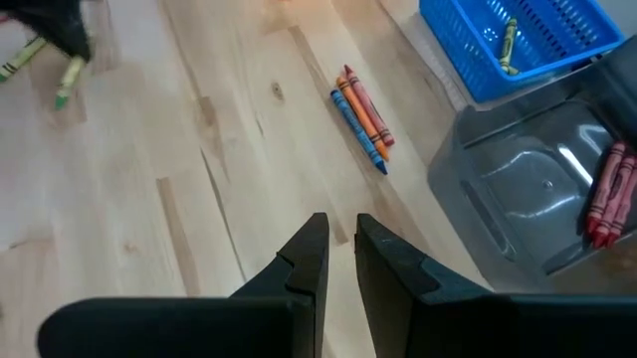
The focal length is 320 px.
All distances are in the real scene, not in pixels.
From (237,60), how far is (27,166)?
0.207 m

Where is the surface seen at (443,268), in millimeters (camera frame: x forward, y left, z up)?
(70, -27, -20)

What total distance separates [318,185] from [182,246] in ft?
0.393

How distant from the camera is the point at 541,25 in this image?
30.8 cm

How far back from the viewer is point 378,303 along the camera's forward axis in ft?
0.267

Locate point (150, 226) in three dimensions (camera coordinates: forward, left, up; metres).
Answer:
(0.262, 0.135, -0.041)

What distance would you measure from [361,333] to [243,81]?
9.50 inches

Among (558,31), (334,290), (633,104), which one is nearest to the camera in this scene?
(334,290)

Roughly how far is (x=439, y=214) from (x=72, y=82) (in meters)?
0.357

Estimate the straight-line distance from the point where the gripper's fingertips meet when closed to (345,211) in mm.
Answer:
159

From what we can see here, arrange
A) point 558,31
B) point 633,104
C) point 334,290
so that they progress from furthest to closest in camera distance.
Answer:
point 558,31, point 633,104, point 334,290

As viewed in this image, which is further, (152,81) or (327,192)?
(152,81)

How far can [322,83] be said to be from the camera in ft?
1.011

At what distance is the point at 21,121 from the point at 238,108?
19.8 centimetres

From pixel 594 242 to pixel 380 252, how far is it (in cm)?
26.8

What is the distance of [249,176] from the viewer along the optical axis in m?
0.277

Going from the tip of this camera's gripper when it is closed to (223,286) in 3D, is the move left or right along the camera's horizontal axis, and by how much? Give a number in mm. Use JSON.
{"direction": "left", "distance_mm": 82}

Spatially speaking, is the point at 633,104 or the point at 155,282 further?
the point at 633,104

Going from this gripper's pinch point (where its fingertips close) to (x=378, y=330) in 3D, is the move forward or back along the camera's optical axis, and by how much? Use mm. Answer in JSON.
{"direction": "back", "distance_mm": 27}

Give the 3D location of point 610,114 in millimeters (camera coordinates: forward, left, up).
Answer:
(287, -263, 55)

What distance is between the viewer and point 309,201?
0.270 metres

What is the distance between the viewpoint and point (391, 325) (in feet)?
0.240

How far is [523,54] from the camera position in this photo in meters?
0.316

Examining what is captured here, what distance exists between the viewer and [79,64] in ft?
1.011

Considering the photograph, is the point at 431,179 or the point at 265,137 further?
the point at 265,137

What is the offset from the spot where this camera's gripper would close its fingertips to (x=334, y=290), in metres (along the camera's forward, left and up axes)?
(0.137, -0.003, -0.069)

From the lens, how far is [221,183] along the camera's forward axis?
0.900 ft
